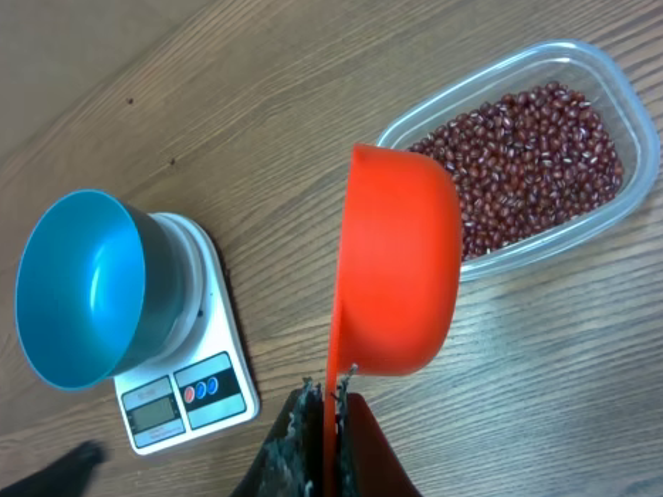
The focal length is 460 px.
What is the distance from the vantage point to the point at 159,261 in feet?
1.216

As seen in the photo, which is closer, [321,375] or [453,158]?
[453,158]

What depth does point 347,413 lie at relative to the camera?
0.263 ft

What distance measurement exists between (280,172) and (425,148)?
0.161 m

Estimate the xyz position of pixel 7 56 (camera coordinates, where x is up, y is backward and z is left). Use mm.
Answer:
(210, -503, 354)

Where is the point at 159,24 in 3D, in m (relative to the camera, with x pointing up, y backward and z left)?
(0.252, -0.517, 0.193)

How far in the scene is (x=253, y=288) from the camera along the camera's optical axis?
430mm

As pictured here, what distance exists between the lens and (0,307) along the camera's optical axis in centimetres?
60.6

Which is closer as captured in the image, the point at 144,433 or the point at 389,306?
the point at 389,306

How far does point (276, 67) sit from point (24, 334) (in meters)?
0.339

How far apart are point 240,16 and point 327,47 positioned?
121 mm

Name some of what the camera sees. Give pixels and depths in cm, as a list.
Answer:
- red scoop (401, 263): 9.1 cm
- worktop (626, 364): 29.2 cm

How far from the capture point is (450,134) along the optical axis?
310 millimetres

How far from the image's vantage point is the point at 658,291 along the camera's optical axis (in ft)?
0.950

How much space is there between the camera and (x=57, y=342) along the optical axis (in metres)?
0.426

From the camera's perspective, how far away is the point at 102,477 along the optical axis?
1.592ft

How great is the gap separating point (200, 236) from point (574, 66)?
330 mm

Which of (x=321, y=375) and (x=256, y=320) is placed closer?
(x=321, y=375)
